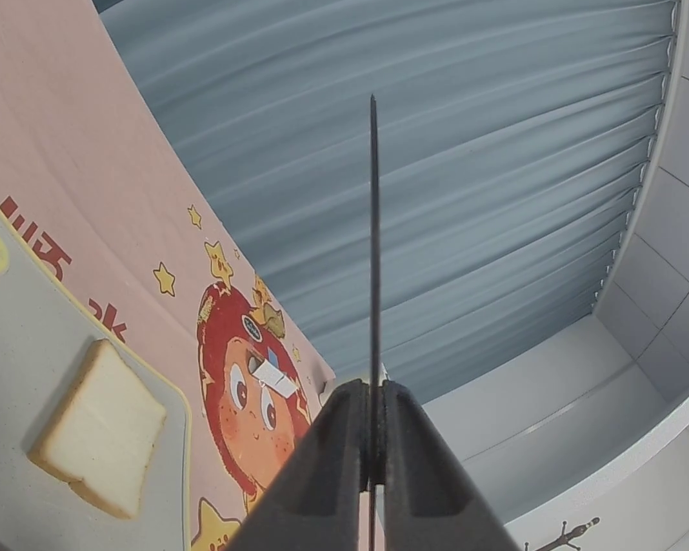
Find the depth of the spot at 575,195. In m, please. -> The spot at 575,195 sits about 1.556 metres away.
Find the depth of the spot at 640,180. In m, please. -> The spot at 640,180 sits about 1.666 metres away.
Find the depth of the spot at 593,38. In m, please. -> The spot at 593,38 sits about 0.930 metres away.
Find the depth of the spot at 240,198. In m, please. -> The spot at 240,198 sits about 1.095 metres away.
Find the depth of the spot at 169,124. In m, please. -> The spot at 169,124 sits about 0.865 metres away.
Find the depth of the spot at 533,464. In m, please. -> The spot at 533,464 sits about 2.336 metres away.
